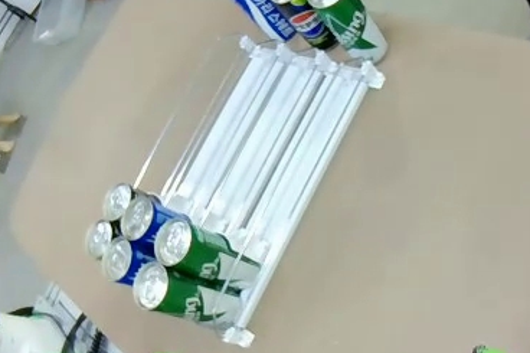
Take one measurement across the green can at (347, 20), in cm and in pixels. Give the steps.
Real size: about 4.7 cm
Edges: (333, 31), (365, 8)
Size in pixels = sqrt((365 - 333)^2 + (31 - 8)^2) = 39 px
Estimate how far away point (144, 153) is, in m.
0.82
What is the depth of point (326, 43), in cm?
71.1
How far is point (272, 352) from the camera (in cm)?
59.9
